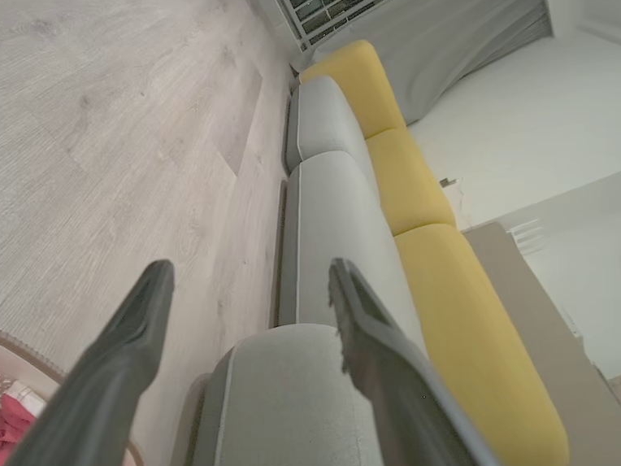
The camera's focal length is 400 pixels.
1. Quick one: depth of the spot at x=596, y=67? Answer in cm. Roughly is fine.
~306 cm
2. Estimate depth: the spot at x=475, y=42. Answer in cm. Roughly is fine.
~354 cm
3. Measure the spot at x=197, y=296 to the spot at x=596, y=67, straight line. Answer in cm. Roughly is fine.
~347 cm
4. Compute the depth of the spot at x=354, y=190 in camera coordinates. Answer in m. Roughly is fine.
~1.58 m
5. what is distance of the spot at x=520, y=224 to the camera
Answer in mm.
~2391 mm
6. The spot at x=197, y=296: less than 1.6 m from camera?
Yes
